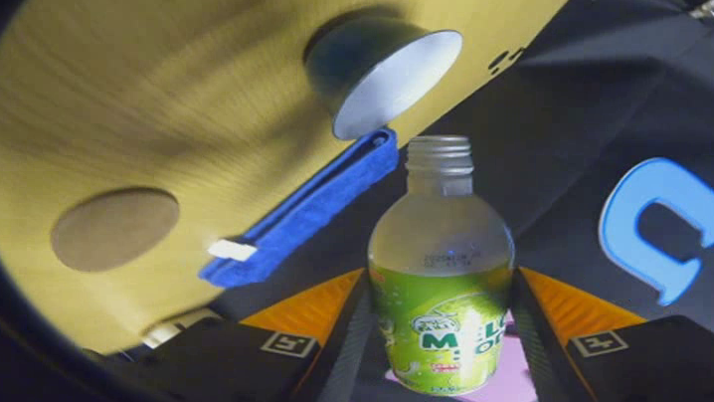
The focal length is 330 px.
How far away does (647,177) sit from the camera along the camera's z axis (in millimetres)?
391

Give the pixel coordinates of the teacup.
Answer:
(381, 73)

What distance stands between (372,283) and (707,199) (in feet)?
2.12

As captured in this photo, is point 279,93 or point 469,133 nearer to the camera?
point 279,93

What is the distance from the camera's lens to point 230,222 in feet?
0.81

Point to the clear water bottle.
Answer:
(441, 237)

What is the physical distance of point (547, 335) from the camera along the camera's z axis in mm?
80

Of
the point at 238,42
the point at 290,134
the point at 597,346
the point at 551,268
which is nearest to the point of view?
the point at 597,346

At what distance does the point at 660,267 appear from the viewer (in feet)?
1.20

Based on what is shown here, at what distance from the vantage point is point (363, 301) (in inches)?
4.87

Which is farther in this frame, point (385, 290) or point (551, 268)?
point (551, 268)

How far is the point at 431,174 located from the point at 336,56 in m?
0.07

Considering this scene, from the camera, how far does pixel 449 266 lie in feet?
0.36

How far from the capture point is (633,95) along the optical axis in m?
0.38

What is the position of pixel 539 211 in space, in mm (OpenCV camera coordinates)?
(307, 29, 480)

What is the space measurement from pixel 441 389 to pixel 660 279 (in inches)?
21.71

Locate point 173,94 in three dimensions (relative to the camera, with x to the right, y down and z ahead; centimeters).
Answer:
(-7.1, -3.9, 9.8)

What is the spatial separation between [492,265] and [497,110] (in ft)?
1.73

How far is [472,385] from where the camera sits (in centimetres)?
12.2
